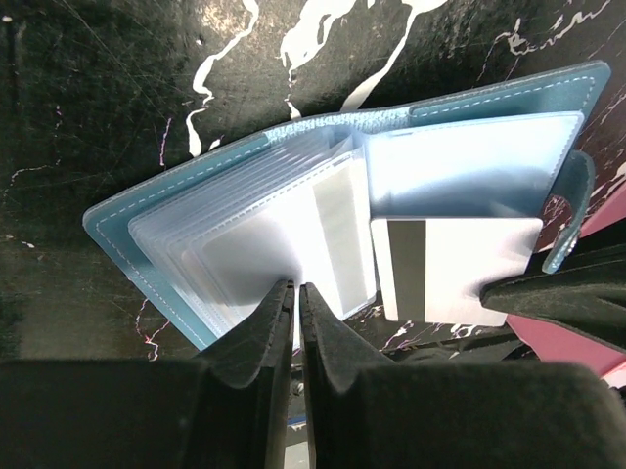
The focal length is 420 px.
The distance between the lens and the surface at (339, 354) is 0.08 meters.
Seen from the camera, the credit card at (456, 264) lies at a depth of 0.16 meters.
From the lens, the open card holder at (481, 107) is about 0.12 meters away.
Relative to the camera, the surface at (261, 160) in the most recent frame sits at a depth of 0.12 meters.
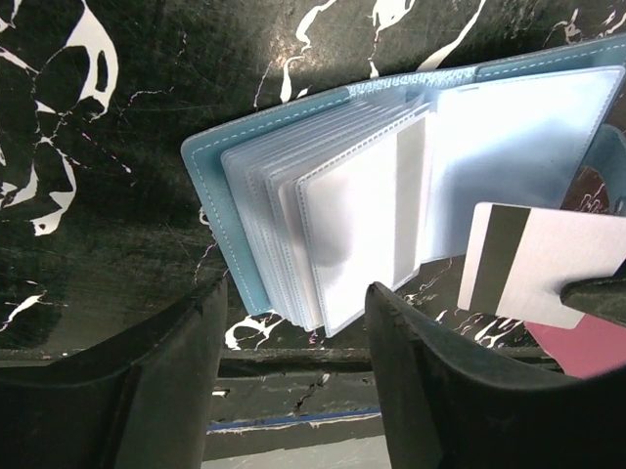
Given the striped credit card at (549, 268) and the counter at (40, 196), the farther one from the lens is the striped credit card.
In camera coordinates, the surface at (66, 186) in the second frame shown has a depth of 0.13 meters.
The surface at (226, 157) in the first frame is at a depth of 0.12 meters.
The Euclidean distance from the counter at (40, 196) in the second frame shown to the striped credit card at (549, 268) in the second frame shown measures 0.19 meters.
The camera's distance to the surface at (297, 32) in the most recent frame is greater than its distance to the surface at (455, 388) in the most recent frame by 0.06 meters.
